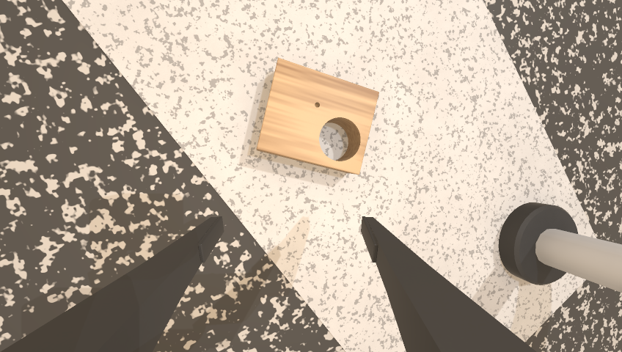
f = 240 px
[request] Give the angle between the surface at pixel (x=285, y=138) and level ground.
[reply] 0°
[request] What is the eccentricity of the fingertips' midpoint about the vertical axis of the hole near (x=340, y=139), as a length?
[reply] 7 cm
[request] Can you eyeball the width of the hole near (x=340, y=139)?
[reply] 4 cm
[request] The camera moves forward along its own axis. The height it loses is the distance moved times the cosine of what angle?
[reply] 13°
